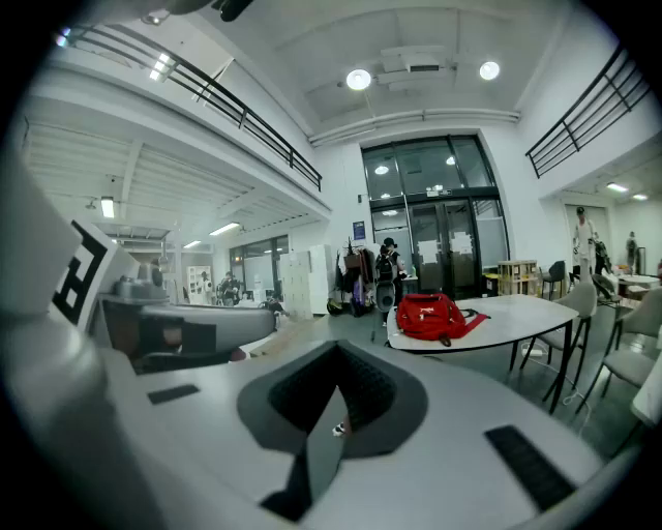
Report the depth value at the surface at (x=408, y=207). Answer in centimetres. ~352.7 cm
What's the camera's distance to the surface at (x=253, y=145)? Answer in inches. ~66.3 in
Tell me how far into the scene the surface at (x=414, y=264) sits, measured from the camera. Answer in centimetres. ~346.7 cm
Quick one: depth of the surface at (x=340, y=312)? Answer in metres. ~3.387 m
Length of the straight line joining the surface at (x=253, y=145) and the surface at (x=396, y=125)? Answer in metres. ~3.798 m
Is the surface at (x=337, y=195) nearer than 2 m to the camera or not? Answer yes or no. no
